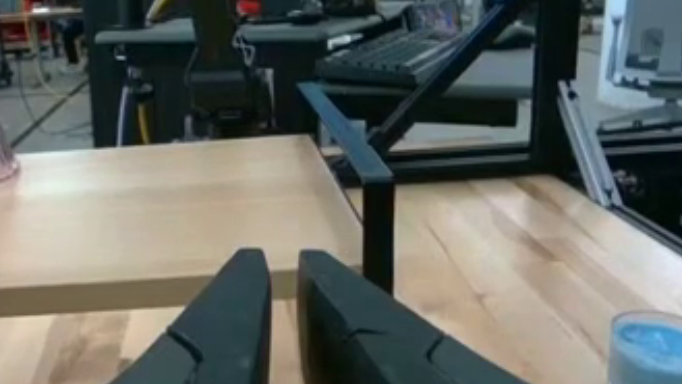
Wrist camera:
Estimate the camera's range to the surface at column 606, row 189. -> 809 mm.
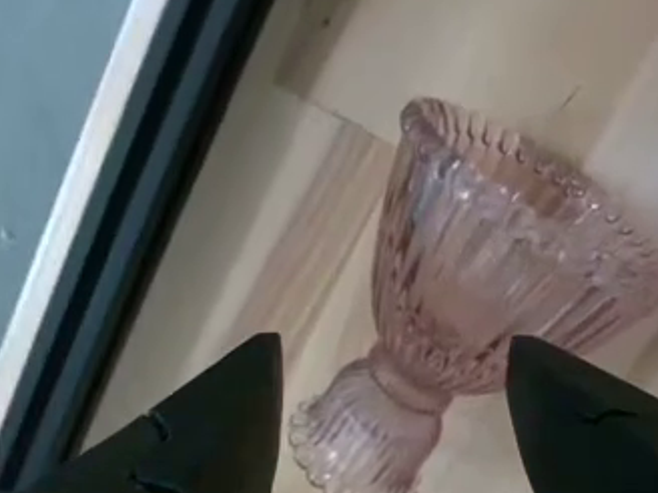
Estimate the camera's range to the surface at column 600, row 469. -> 76 mm.
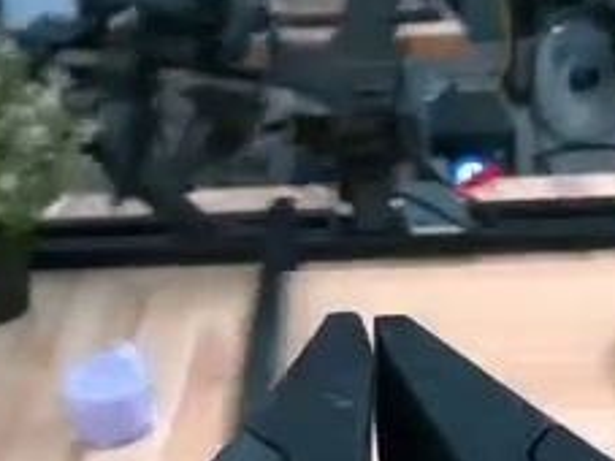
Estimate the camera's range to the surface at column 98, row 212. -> 828 mm.
